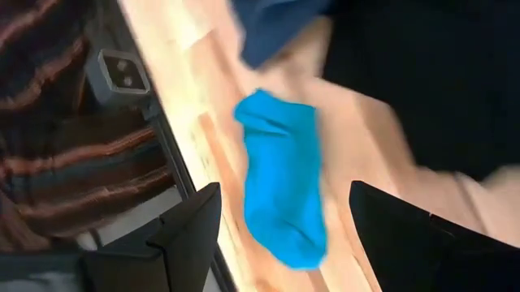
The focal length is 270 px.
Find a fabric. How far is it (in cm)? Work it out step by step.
Position in the image: (282, 203)
Edges: (274, 97), (290, 267)
Apparent span = sqrt((290 - 274)^2 + (267 - 97)^2) = 171 px
Actual span: about 14.8 cm
Depth = focal length * actual span / apparent span = 270 * 14.8 / 171 = 23.4 cm
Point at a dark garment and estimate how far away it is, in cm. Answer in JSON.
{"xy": [423, 53], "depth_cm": 19.1}
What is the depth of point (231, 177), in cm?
26.0
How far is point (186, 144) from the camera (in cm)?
27.8
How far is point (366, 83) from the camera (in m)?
0.21
